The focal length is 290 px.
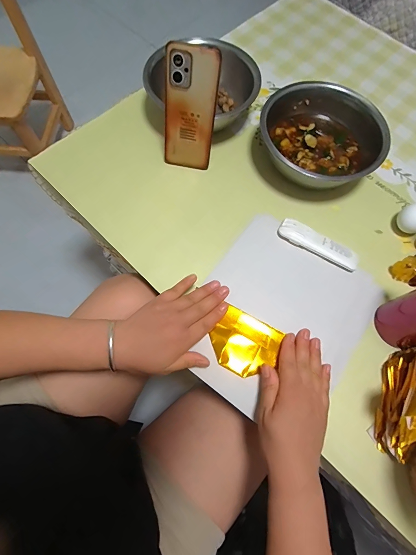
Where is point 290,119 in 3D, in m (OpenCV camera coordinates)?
(0.151, -0.289, 0.536)

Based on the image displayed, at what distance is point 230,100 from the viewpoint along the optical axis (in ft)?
1.83

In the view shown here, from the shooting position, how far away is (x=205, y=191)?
498 millimetres

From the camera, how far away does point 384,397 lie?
377 mm

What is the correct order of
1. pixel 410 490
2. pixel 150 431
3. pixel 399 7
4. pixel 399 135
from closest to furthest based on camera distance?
pixel 410 490 → pixel 150 431 → pixel 399 135 → pixel 399 7

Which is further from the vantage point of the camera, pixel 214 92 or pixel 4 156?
pixel 4 156

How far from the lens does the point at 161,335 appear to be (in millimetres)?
345

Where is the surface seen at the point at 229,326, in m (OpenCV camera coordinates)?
(0.029, 0.067, 0.398)

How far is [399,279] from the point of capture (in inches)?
17.46

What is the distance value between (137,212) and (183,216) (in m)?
0.08

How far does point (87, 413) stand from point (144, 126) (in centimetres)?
48.1

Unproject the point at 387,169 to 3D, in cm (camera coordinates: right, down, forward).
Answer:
(32.3, -19.5, 52.6)

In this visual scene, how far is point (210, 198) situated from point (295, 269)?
0.18m

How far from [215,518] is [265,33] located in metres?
0.93

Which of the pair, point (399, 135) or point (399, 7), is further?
point (399, 7)

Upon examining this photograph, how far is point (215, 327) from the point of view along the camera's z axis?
0.40 metres

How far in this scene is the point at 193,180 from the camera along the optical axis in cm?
50.5

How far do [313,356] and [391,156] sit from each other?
417 millimetres

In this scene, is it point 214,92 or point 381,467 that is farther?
point 214,92

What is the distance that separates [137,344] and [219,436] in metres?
0.19

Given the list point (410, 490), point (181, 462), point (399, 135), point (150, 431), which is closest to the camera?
point (410, 490)

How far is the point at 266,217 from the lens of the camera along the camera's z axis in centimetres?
45.7

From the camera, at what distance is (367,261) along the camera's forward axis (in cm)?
46.4
